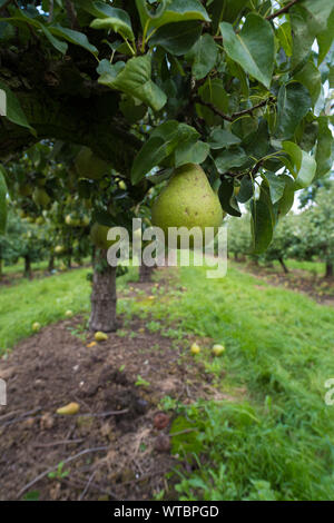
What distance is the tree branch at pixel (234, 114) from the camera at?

Approx. 42.6 centimeters.

